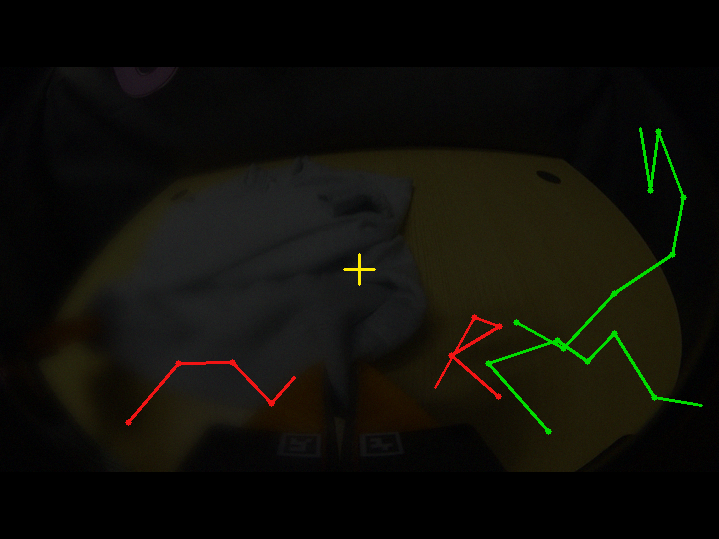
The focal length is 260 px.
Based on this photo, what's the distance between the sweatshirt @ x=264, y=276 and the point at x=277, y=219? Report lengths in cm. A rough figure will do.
10 cm.
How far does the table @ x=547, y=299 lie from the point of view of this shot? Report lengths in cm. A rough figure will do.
20 cm.
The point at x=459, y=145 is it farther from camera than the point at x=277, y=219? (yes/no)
Yes.
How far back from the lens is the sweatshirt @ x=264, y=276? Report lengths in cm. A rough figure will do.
24 cm.
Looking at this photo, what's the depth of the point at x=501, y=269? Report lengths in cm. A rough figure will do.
24 cm.
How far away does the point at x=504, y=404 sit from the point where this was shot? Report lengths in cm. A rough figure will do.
15 cm.
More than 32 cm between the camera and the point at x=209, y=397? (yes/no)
No.
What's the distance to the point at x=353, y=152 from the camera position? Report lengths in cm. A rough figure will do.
50 cm.
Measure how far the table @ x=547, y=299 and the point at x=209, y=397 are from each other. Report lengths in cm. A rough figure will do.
33 cm.
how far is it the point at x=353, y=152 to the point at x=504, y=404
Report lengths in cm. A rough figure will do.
56 cm.
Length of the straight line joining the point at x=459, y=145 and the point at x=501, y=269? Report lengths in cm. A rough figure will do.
40 cm.
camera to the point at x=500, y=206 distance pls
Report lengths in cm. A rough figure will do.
32 cm.
